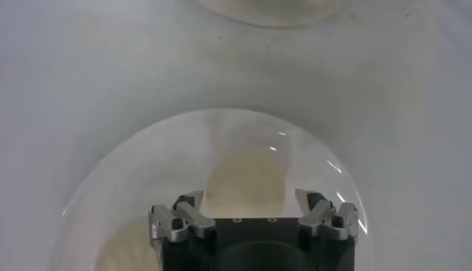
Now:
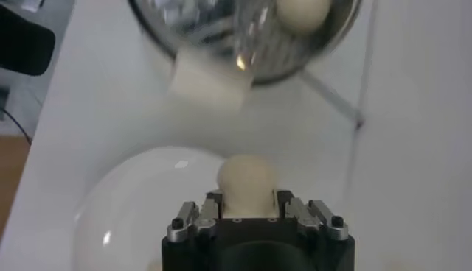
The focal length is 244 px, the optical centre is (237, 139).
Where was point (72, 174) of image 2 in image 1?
[39, 175]
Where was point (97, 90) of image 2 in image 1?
[65, 30]
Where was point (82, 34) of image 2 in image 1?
out of view
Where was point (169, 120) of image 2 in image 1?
[191, 76]
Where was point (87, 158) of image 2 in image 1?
[60, 148]
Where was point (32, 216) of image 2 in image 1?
out of view
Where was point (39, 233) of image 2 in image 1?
out of view
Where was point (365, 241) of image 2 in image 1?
out of view
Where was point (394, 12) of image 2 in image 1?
out of view
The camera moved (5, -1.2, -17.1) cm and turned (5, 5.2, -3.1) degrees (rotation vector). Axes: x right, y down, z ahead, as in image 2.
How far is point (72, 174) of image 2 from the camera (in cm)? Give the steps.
In image 1: (39, 175)
Lens distortion: small
Corrected for the turn = (39, 175) rotated by (-5, -5.2, 3.1) degrees = (-7, 189)
Shift in x = -7 - 72 = -79 px
Pixels from centre = -7 - 237 = -244 px
Depth = (focal length × move right - pixels from centre × move ahead) / shift = (244 × 5 - (-244) × (-17.1)) / (-79) = (1220 - 4172.4) / (-79) = -2952.4 / (-79) = 37.4 cm
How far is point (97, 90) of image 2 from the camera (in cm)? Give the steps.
In image 1: (65, 30)
Lens distortion: small
Corrected for the turn = (65, 30) rotated by (-5, -5.2, 3.1) degrees = (43, 38)
Shift in x = 43 - 97 = -54 px
Pixels from centre = 43 - 237 = -194 px
Depth = (focal length × move right - pixels from centre × move ahead) / shift = (244 × 5 - (-194) × (-17.1)) / (-54) = (1220 - 3317.4) / (-54) = -2097.4 / (-54) = 38.8 cm
